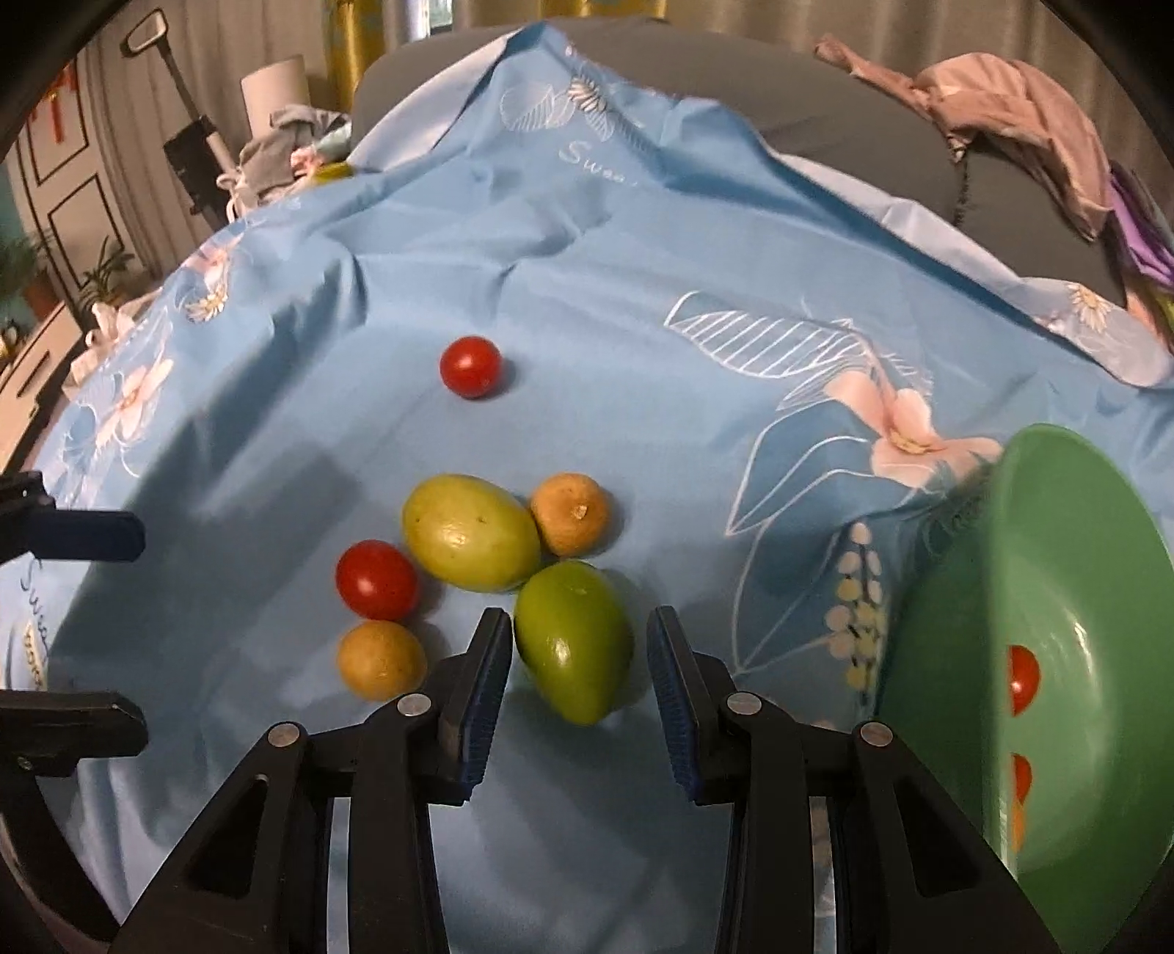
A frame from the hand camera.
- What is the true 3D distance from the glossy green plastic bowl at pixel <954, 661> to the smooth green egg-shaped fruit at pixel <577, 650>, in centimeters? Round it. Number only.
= 9
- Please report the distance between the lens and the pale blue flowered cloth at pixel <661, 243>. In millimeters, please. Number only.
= 269
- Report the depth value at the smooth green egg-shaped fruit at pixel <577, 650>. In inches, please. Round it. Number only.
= 4
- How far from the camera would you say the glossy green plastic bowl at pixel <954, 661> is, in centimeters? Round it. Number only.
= 7
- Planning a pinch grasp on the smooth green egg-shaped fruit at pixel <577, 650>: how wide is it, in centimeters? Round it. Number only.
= 3
